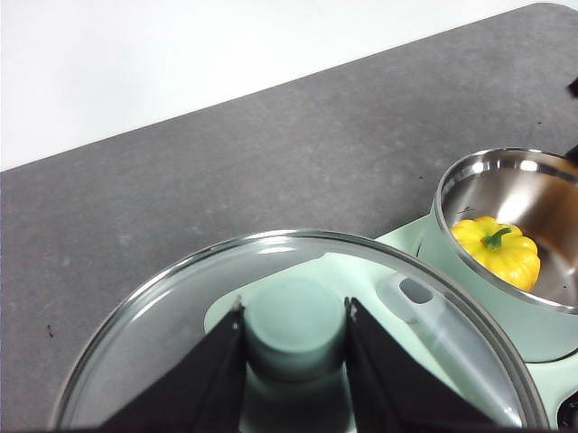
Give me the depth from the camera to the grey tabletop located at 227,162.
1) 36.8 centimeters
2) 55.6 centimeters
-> 2
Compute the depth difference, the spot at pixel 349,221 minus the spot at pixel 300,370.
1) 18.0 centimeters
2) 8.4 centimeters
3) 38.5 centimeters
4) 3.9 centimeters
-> 3
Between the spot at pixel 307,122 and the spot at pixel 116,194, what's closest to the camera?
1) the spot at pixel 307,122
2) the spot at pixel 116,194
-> 2
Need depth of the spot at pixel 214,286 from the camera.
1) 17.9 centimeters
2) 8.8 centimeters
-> 1
